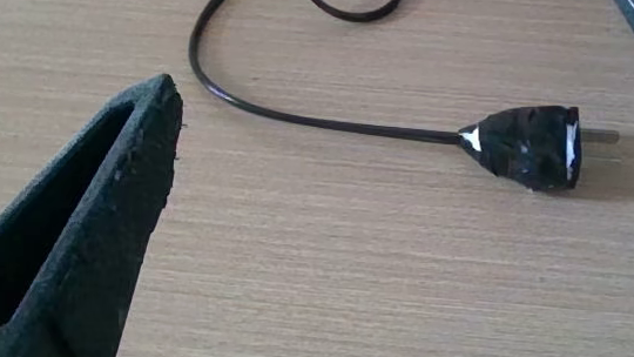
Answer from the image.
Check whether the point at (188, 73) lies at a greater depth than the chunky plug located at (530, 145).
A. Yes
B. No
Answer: A
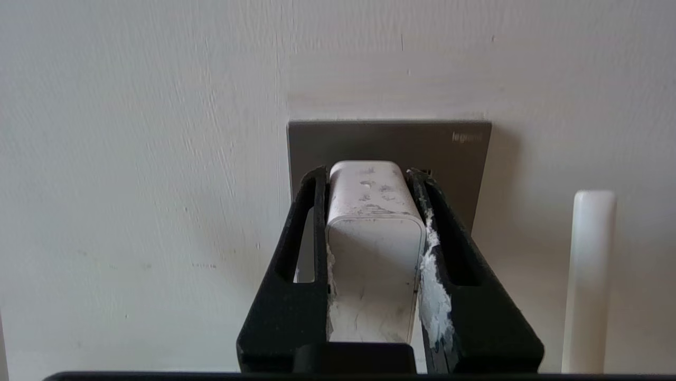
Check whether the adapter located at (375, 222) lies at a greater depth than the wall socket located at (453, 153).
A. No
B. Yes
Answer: A
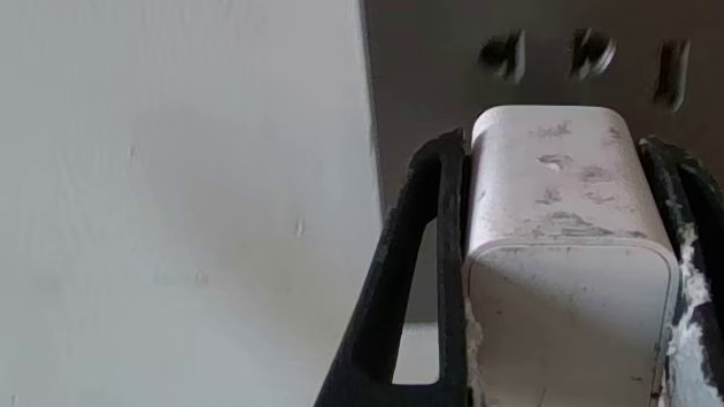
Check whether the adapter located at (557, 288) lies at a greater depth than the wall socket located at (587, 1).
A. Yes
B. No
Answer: B
